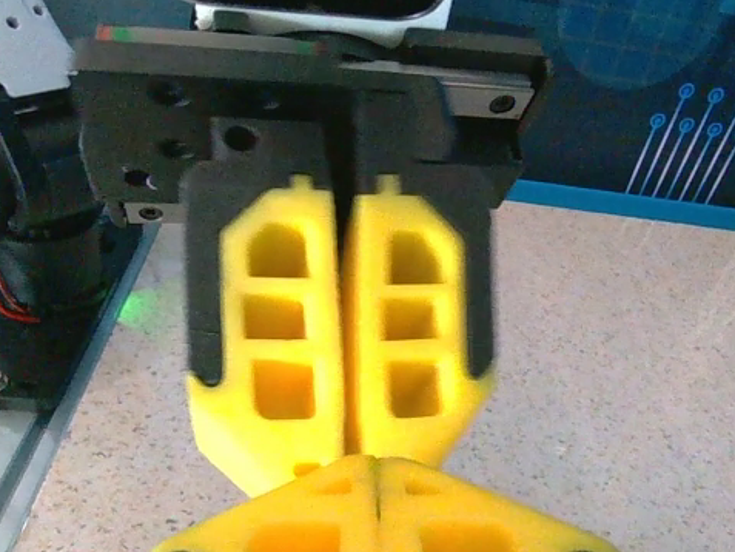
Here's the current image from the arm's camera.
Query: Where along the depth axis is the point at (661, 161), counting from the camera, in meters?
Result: approximately 0.723m
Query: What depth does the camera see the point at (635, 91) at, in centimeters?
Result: approximately 67.3cm
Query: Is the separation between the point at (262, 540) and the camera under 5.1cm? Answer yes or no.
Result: no
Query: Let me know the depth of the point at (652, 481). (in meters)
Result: approximately 0.379m
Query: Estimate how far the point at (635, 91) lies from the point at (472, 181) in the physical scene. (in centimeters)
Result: approximately 65.6cm
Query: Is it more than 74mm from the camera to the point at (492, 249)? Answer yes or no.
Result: yes
